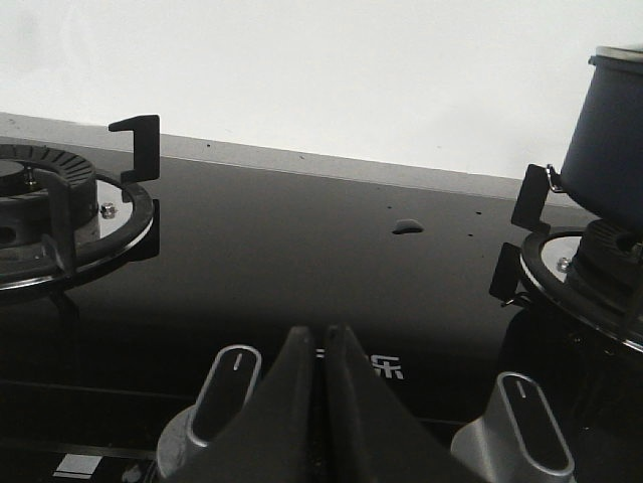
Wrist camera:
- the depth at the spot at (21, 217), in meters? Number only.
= 0.270
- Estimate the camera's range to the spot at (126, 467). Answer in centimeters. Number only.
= 17.3
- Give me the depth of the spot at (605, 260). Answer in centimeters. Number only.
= 31.6
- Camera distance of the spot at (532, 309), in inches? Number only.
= 11.9
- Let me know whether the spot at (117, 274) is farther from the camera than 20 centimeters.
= Yes.
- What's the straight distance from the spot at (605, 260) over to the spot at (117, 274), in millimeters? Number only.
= 297
